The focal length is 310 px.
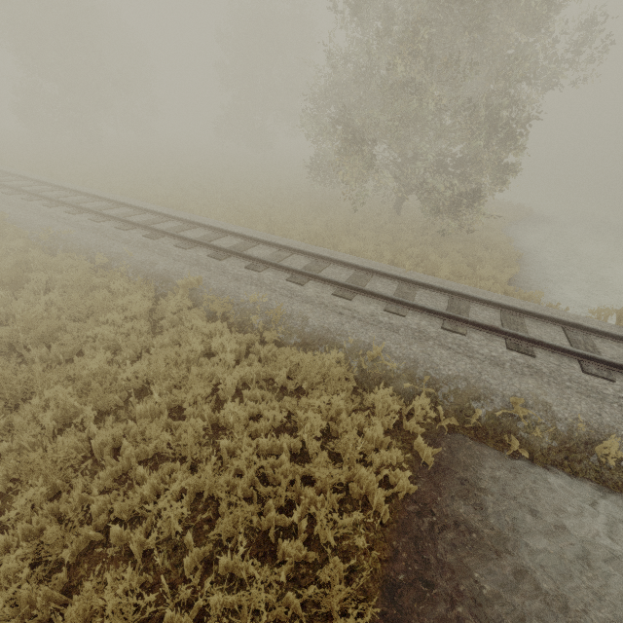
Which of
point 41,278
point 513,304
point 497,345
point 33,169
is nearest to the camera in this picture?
point 497,345

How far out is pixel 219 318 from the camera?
7.22 m

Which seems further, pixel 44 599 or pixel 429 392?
pixel 429 392

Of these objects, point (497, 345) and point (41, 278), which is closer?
point (497, 345)

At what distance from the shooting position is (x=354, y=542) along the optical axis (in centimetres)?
392

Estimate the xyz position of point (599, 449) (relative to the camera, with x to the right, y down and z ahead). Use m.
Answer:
(4.68, 2.24, 5.07)

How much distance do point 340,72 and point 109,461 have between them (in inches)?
732

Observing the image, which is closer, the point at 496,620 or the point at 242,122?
the point at 496,620

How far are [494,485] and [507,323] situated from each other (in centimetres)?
429

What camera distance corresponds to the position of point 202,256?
31.4 feet

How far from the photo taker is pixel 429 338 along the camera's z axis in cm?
705

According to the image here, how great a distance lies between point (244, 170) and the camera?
1125 inches

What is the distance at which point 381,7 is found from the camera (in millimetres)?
13586

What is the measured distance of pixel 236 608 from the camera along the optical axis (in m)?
3.10

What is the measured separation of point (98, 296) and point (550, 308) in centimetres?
1216

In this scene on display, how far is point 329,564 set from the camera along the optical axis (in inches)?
139

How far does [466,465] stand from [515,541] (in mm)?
1080

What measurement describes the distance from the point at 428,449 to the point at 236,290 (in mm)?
5757

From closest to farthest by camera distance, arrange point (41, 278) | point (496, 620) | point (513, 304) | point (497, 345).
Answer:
point (496, 620) < point (497, 345) < point (41, 278) < point (513, 304)

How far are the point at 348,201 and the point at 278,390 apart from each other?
17.2 meters

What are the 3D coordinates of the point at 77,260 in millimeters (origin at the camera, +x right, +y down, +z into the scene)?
(-6729, -1469, 8953)

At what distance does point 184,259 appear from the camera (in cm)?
946
